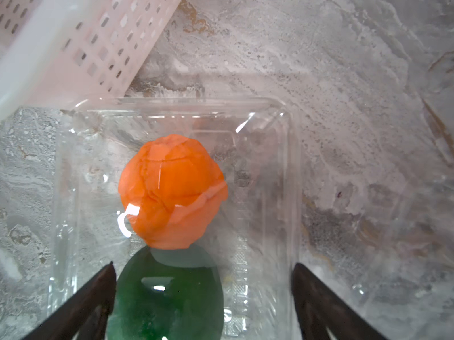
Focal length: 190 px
(1) If I want the fingers aimed exactly at the bright orange at (171,181), how do I shift them without going forward?
[A] 1.6 cm left and 3.7 cm up
[B] 1.6 cm left and 3.7 cm down
Solution: A
(2) How far ahead along the tool axis is the bright orange at (171,181) from the TCP?
[A] 1.2 cm
[B] 2.4 cm
Solution: B
(3) Are my finger tips less than 6 cm off from the white basket at (10,54)?
[A] Yes
[B] No
Solution: B
